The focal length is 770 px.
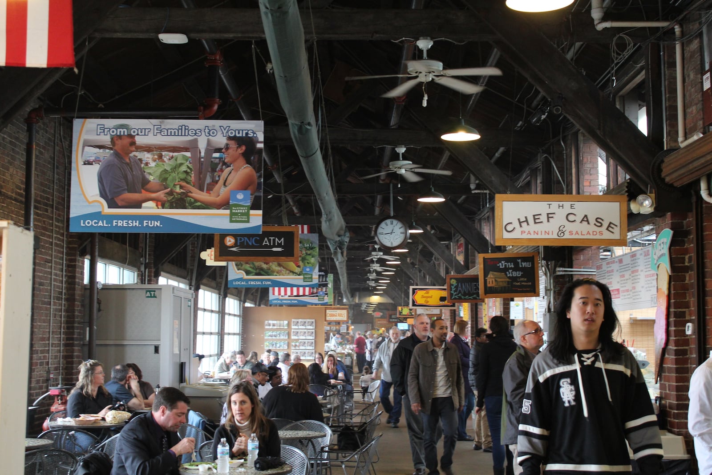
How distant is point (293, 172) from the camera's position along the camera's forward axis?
1930 cm

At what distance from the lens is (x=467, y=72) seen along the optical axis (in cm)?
789

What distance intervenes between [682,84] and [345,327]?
48.6 metres

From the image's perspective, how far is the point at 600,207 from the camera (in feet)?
25.4

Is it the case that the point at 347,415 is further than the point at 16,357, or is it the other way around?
the point at 347,415

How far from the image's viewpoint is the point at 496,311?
1764 centimetres

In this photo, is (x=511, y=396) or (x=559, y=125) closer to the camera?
(x=511, y=396)

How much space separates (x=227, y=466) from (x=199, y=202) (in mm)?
4208

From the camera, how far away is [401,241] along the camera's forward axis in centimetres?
1591

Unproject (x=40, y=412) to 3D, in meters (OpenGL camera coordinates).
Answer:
(-4.32, -2.40, -10.61)

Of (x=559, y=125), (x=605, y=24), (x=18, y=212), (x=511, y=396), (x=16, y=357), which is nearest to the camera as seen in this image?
(x=16, y=357)

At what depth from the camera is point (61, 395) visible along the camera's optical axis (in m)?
10.3

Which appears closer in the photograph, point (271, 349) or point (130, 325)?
point (130, 325)

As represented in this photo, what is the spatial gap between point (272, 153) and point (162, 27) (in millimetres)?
8897

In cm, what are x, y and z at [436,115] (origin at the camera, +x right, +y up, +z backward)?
(128, 195, -1234)

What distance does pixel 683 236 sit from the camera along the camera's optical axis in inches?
296

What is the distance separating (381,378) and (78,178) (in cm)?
880

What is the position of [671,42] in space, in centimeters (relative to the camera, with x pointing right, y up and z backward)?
(316, 196, -776)

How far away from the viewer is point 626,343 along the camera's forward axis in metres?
9.67

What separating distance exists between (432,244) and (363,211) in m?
4.92

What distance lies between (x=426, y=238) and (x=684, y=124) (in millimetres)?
13025

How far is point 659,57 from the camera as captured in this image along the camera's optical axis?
803cm

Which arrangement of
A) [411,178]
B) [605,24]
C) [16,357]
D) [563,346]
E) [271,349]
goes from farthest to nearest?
[271,349], [411,178], [605,24], [563,346], [16,357]
